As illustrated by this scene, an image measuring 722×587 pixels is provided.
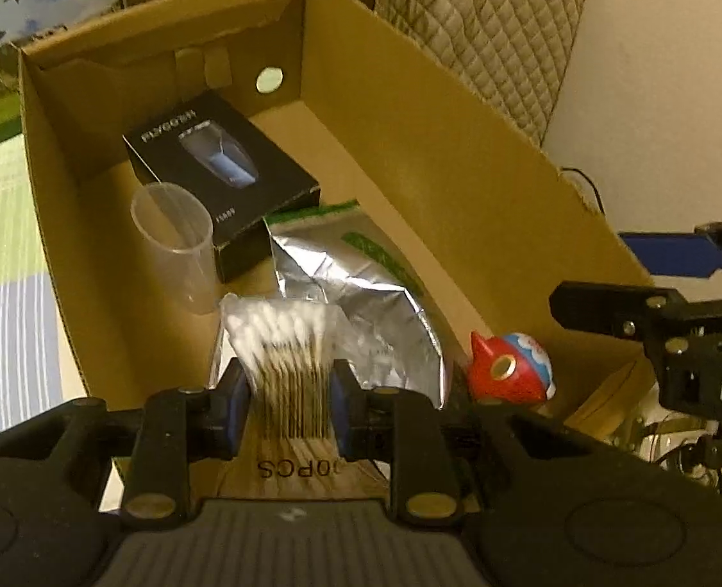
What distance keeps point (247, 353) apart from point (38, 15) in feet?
1.114

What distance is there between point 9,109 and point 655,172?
0.850m

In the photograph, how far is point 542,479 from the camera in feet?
0.223

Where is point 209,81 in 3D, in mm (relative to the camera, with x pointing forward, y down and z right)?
(318, -157, -109)

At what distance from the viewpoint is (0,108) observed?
0.998 feet

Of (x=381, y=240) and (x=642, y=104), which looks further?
(x=642, y=104)

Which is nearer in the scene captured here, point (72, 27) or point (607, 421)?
point (607, 421)

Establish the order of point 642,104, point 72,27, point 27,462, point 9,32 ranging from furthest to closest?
point 642,104 → point 72,27 → point 9,32 → point 27,462

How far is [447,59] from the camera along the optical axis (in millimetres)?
569

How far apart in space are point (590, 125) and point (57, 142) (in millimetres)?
784

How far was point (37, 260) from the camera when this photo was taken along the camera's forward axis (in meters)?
0.284

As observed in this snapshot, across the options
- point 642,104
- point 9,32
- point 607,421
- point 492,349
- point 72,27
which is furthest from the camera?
point 642,104

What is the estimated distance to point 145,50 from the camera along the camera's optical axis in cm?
26.7

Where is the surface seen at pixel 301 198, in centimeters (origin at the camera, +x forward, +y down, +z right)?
(28.7, -5.8, -3.6)

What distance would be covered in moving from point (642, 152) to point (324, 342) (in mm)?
728

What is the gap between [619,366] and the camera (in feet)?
0.692

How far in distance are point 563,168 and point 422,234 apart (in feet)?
2.053

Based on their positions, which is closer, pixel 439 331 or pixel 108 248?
pixel 439 331

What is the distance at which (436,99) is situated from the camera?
25.2 centimetres

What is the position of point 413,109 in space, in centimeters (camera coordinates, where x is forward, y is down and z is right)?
(27.6, -11.1, 3.4)

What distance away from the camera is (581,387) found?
0.797 ft

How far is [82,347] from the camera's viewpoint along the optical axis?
0.145 metres

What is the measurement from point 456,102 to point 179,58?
0.193 metres
